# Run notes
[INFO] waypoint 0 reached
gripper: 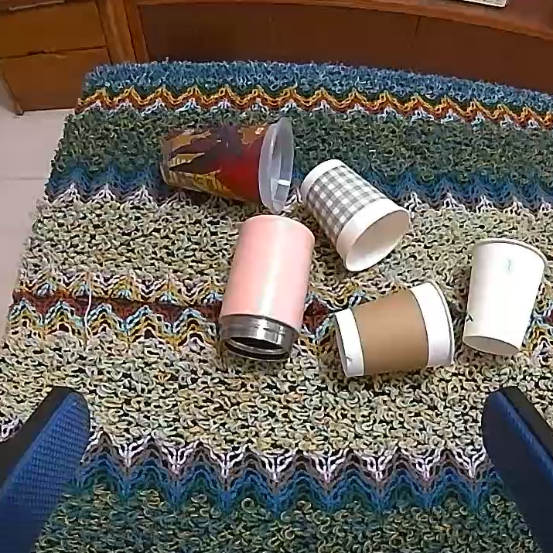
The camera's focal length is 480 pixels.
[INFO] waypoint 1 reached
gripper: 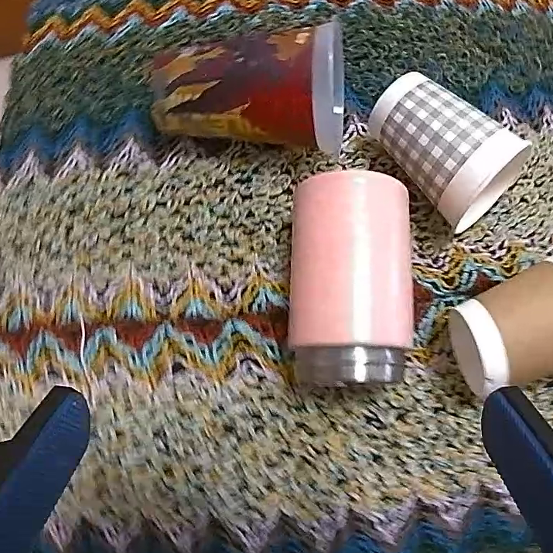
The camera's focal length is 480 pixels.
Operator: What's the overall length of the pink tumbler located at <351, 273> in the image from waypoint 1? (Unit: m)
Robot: 0.107 m
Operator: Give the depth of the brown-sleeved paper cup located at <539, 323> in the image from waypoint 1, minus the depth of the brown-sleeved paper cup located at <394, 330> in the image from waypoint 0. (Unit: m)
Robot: -0.130 m
